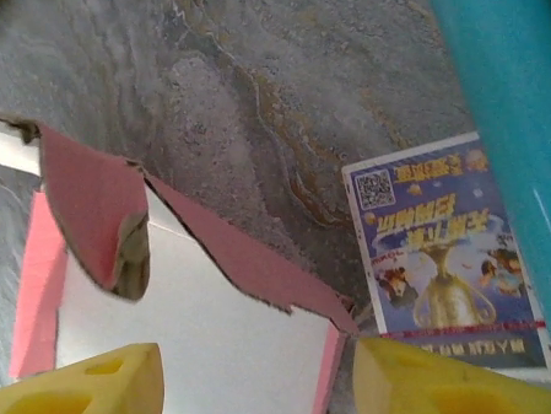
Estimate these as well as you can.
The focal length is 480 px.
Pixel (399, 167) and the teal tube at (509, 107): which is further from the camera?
pixel (399, 167)
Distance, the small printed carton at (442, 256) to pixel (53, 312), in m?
0.256 m
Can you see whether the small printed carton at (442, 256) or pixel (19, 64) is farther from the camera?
pixel (19, 64)
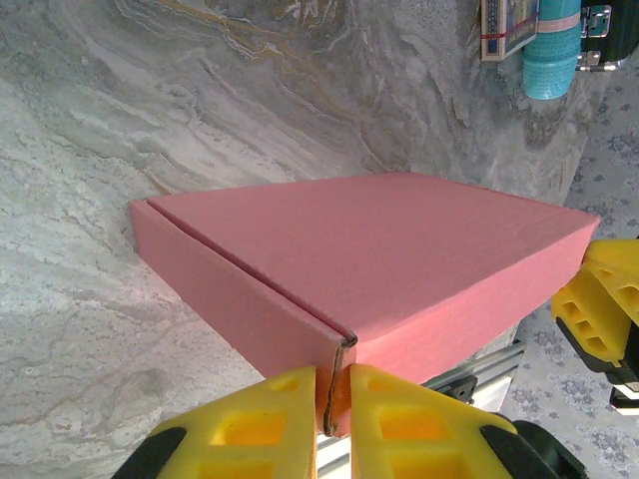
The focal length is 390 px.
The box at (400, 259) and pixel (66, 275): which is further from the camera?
pixel (66, 275)
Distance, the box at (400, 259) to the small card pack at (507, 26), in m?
0.263 m
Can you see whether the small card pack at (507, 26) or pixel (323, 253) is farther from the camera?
the small card pack at (507, 26)
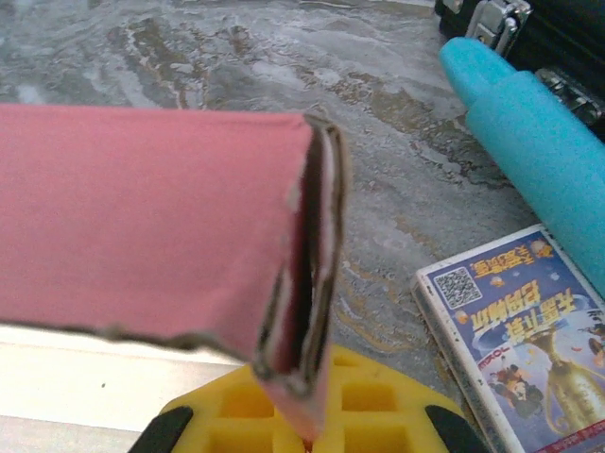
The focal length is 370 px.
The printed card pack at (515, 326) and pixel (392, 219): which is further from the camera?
pixel (392, 219)
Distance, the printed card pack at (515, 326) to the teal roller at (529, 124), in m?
0.079 m
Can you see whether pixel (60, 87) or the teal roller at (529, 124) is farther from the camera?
pixel (60, 87)
